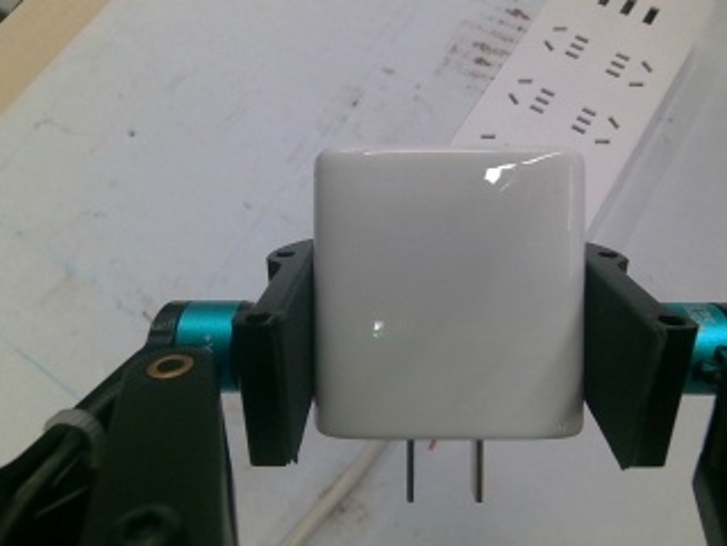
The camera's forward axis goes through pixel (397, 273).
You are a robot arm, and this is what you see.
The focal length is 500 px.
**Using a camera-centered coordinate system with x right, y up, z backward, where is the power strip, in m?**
(0.099, 0.101, -0.273)

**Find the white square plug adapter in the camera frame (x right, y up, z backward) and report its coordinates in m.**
(0.009, 0.008, -0.088)

